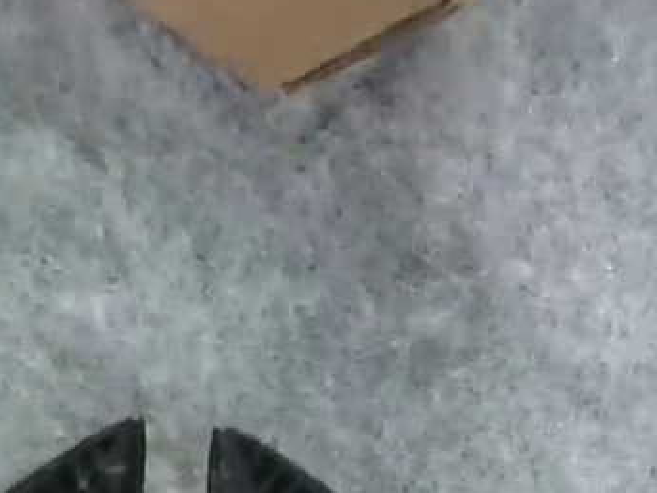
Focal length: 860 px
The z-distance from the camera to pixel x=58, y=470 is 10.9 cm.
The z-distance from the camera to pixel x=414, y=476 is 16.6 cm.
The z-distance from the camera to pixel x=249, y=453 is 11.9 cm.
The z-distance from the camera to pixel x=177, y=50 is 15.2 cm.
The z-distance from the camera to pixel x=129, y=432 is 11.9 cm.
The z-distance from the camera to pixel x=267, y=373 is 15.6 cm.
